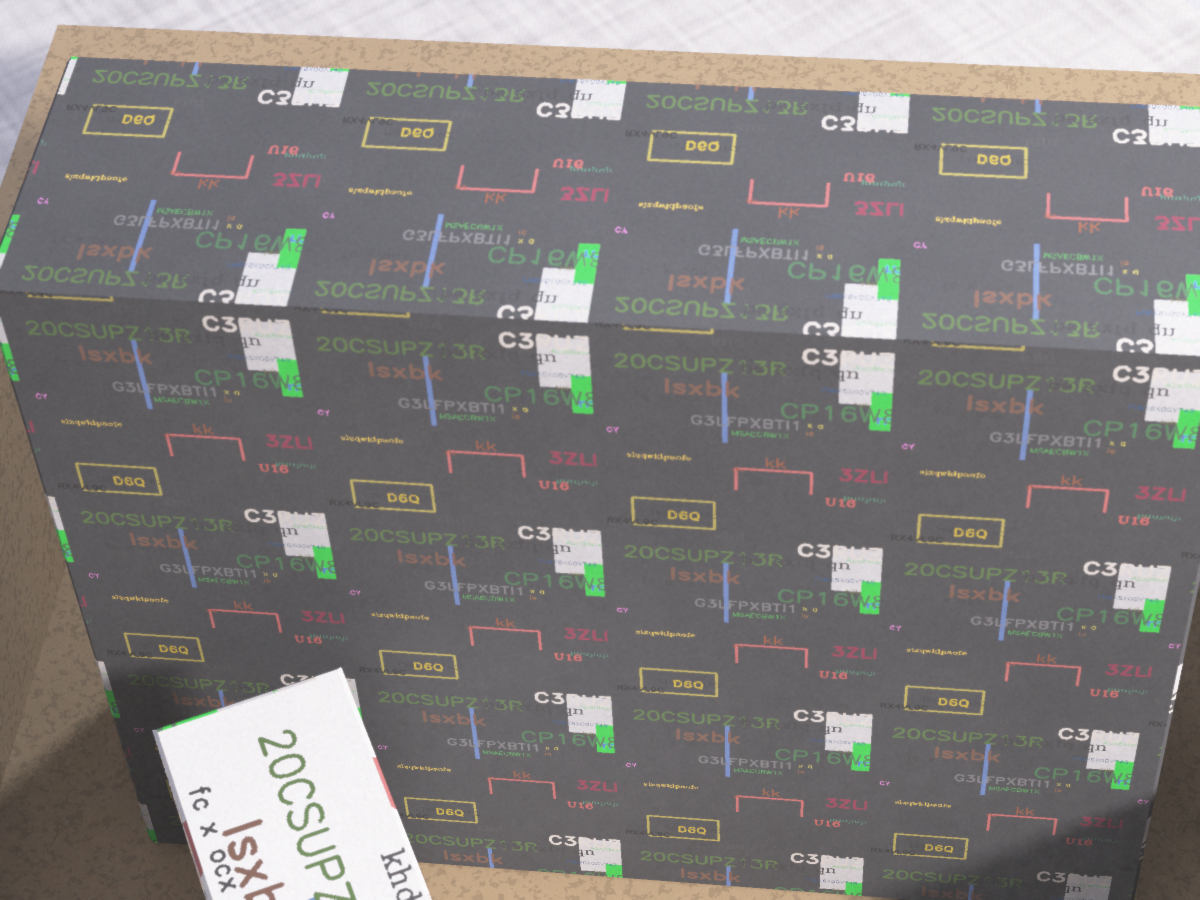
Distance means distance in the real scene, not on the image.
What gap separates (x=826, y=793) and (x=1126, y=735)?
6.2cm

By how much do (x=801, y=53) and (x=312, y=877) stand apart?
0.34 metres

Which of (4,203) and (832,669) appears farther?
(4,203)

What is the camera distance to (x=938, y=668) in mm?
498

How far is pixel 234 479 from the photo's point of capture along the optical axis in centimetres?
47.9

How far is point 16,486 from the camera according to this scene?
587 millimetres

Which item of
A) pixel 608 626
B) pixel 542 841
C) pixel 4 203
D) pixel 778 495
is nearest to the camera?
pixel 778 495

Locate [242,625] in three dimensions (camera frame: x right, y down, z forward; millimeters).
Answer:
(-68, 34, 512)

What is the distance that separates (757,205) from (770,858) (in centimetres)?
16.0

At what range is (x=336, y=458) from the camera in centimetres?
47.2

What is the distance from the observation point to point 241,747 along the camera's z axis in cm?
48.1

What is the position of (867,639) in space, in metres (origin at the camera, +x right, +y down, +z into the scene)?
(0.049, 0.035, 0.493)

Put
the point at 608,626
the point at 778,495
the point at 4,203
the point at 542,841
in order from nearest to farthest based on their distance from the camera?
the point at 778,495 → the point at 608,626 → the point at 542,841 → the point at 4,203

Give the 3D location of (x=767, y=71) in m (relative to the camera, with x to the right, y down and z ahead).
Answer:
(0.039, -0.087, 0.618)

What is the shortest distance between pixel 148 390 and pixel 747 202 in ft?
0.35

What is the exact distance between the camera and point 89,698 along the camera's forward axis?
0.60 m

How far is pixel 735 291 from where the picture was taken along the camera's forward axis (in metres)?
0.44

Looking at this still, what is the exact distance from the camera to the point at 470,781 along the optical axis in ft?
1.78

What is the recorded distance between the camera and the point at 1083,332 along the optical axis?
43.2cm

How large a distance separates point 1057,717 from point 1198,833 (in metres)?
0.08

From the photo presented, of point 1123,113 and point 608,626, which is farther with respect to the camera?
point 608,626

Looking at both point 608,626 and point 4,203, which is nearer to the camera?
point 608,626

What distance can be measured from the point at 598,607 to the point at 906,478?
0.07 metres
